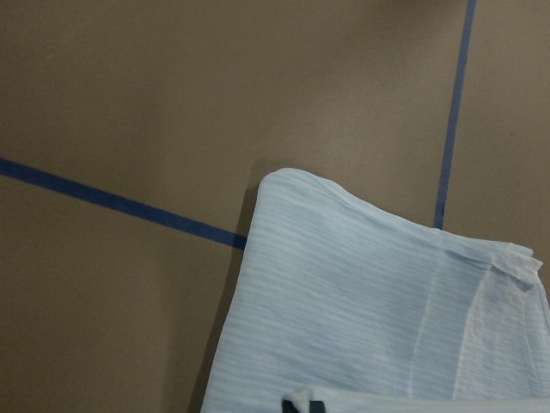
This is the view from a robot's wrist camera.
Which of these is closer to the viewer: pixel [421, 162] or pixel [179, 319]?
pixel [179, 319]
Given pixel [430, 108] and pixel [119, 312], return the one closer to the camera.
pixel [119, 312]
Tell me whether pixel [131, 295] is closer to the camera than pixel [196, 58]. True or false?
True.
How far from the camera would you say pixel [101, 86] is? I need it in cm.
27.9
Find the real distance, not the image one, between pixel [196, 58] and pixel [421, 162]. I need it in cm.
21.1
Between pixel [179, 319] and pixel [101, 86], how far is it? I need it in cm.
17.0
